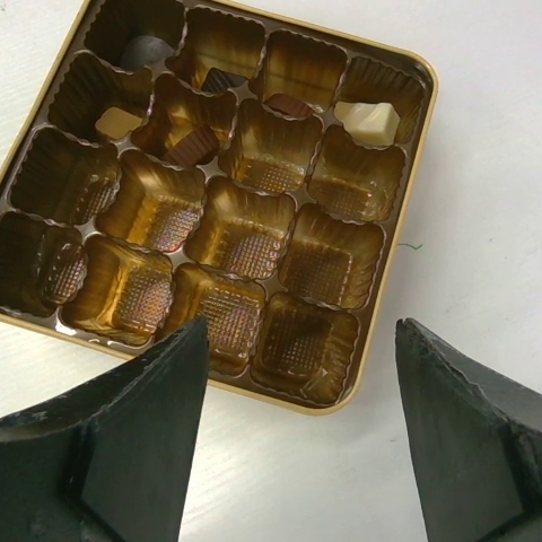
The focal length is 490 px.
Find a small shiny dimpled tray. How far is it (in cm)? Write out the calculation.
Pixel: (186, 87)
Edge pixels: (20, 136), (395, 243)
Span in pixels = √((395 - 20)² + (243 - 136)²) = 390 px
Physical span ≈ 17.9 cm
Depth = focal length · physical span / span in pixels = 490 · 17.9 / 390 = 22.5 cm
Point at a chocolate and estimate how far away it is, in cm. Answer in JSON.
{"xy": [197, 147], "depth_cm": 25.0}
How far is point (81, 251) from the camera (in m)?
0.215
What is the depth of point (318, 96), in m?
0.267
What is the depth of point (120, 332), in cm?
24.5
